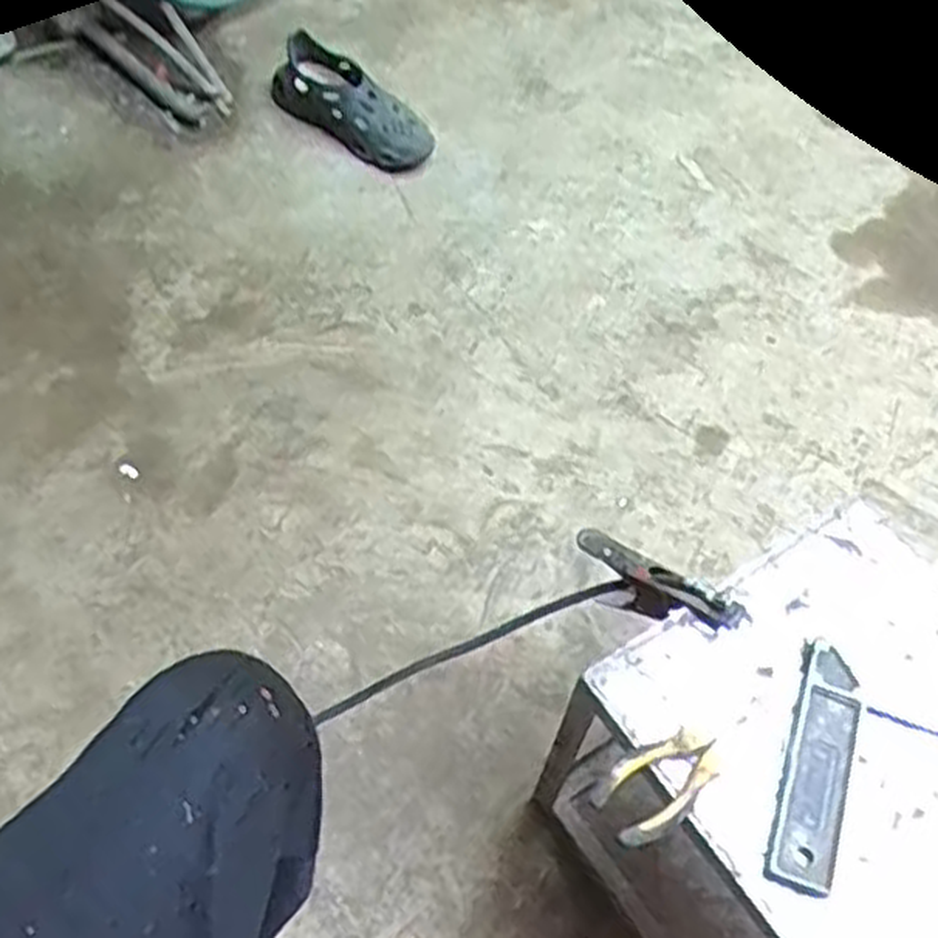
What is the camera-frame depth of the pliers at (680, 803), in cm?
69.1
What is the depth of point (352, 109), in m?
1.499
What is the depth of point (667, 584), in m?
0.806
